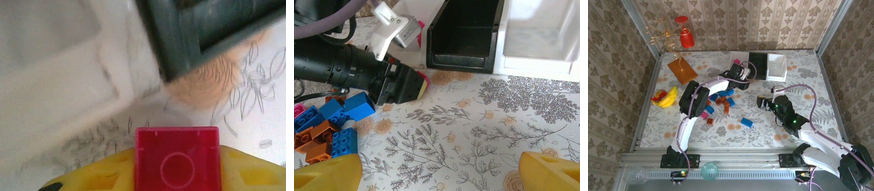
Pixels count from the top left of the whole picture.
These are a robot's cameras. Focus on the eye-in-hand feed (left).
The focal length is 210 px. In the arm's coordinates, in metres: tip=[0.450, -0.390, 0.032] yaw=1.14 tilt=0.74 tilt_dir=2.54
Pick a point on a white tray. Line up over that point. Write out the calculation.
White tray: at (81, 97)
Where the gripper would land: (178, 158)
Gap right in the picture ≈ -0.046 m
Gap up in the picture ≈ 0.027 m
Picture right, in the arm's axes = (cos(yaw), sin(yaw)) = (cos(1.14), sin(1.14)) = (0.418, 0.909)
Picture up, in the arm's axes = (-sin(yaw), cos(yaw)) = (-0.909, 0.418)
Move = gap right × picture right + gap up × picture up = -0.046 × (0.418, 0.909) + 0.027 × (-0.909, 0.418) = (-0.044, -0.031) m
Goal = tip + move = (0.450, -0.390) + (-0.044, -0.031) = (0.406, -0.421) m
Distance to move = √((-0.044)² + (-0.031)²) = 0.054 m
Lined up to begin with (within 0.02 m)? 0.054 ≥ 0.02, so no
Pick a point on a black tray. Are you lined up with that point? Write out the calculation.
Black tray: at (178, 21)
Where the gripper would land: (178, 158)
Gap right in the picture ≈ -0.006 m
Gap up in the picture ≈ 0.044 m
Picture right, in the arm's axes = (cos(yaw), sin(yaw)) = (cos(1.14), sin(1.14)) = (0.418, 0.909)
Picture up, in the arm's axes = (-sin(yaw), cos(yaw)) = (-0.909, 0.418)
Move = gap right × picture right + gap up × picture up = -0.006 × (0.418, 0.909) + 0.044 × (-0.909, 0.418) = (-0.043, 0.013) m
Goal = tip + move = (0.450, -0.390) + (-0.043, 0.013) = (0.407, -0.377) m
Distance to move = √((-0.043)² + 0.013²) = 0.045 m
Lined up (within 0.02 m)? 0.045 ≥ 0.02, so no
